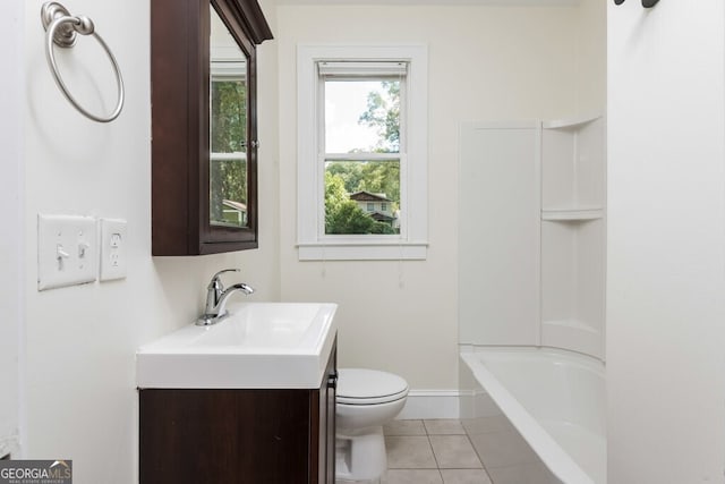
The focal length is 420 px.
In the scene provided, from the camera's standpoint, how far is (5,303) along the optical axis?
1.99 ft

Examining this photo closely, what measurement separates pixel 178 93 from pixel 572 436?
242cm

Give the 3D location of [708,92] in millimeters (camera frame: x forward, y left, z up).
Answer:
(709, -580, 250)

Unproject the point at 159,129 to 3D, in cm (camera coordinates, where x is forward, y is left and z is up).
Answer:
(103, 49, 27)

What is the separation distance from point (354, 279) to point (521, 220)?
1071 millimetres

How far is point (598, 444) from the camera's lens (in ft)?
7.04

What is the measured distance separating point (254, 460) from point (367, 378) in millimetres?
1163

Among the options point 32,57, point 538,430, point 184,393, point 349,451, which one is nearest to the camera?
point 32,57

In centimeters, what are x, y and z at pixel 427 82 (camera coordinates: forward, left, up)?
(253, -39, 95)

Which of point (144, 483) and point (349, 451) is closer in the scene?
point (144, 483)

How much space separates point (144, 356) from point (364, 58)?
212cm

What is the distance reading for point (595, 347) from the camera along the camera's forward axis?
7.63ft

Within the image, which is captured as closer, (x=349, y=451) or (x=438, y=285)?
(x=349, y=451)

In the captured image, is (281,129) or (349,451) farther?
(281,129)

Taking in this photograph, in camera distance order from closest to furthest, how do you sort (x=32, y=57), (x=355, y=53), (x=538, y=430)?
(x=32, y=57) < (x=538, y=430) < (x=355, y=53)

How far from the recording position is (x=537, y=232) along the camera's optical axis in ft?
8.36

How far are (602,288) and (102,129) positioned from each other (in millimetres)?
2355

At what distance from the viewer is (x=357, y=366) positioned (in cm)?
257

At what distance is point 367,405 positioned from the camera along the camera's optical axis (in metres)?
1.82

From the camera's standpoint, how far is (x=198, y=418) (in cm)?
94

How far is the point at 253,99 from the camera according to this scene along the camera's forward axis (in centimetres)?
166

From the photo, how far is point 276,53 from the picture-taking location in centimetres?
249

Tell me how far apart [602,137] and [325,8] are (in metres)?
1.74
